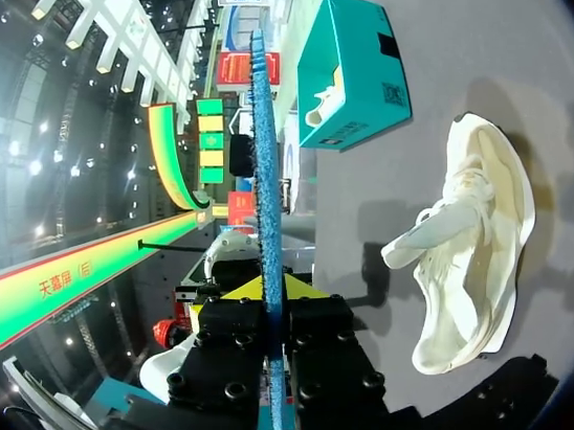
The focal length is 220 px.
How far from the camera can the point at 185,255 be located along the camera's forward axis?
7116 mm

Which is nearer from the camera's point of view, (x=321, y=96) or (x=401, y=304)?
(x=401, y=304)

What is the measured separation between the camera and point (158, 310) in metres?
6.361

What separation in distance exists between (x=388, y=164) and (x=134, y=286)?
8.147 m

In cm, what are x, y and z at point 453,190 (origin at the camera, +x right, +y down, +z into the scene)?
(16.5, -1.9, 17.4)

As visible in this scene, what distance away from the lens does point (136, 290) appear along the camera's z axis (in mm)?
6060

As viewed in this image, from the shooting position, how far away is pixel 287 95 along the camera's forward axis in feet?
17.589

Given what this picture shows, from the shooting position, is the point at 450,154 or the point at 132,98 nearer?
the point at 450,154

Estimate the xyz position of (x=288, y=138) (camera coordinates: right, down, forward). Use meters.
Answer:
(0.050, -1.916, 5.349)

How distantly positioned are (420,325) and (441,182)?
0.243m

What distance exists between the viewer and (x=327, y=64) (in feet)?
1.928

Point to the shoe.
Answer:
(475, 258)

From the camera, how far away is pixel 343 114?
35.8 cm

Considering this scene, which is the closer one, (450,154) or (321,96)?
(450,154)

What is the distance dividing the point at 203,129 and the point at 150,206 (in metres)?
3.333

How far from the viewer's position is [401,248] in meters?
0.160

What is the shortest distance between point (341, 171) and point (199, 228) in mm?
7902

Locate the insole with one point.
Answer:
[267,164]

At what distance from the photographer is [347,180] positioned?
25.30 inches
